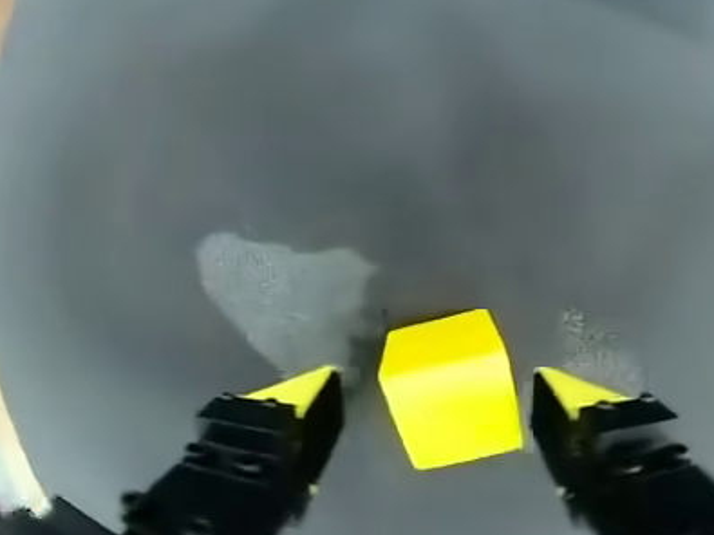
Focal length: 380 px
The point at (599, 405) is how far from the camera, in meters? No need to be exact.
Approx. 0.08 m
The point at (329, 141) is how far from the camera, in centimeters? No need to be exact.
Approx. 11 cm
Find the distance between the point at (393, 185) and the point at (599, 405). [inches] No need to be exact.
Approx. 3 in
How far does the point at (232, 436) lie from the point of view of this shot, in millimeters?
Approx. 81 mm
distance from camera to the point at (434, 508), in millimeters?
Approx. 129 mm
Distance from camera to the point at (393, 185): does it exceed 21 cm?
Nope
